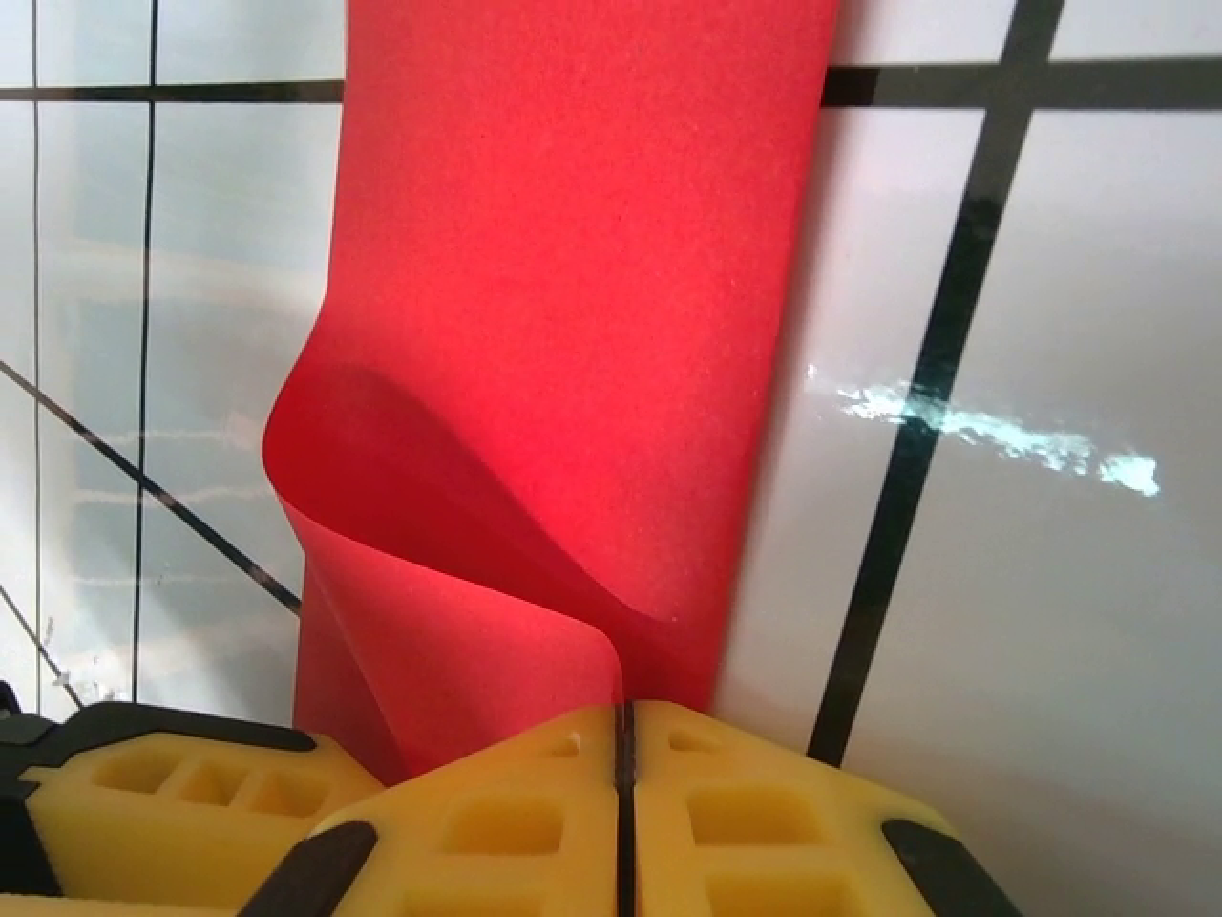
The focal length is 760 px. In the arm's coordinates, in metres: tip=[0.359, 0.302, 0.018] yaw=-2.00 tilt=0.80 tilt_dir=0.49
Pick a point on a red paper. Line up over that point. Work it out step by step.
Red paper: at (510, 447)
Where the gripper would land: (656, 731)
Error right in the picture: about -0.026 m
Error up in the picture: about 0.038 m
Picture right, in the arm's axes = (cos(yaw), sin(yaw)) = (cos(-2.00), sin(-2.00)) = (-0.416, -0.909)
Picture up, in the arm's axes = (-sin(yaw), cos(yaw)) = (0.909, -0.416)
Move = error right * picture right + error up * picture up = -0.026 * (-0.416, -0.909) + 0.038 * (0.909, -0.416) = (0.045, 0.008) m
New position = tip + move = (0.359, 0.302) + (0.045, 0.008) = (0.404, 0.310) m
Length of the move = sqrt(0.045^2 + 0.008^2) = 0.046 m
Lined up already (within 0.02 m)? 0.046 >= 0.02, so no
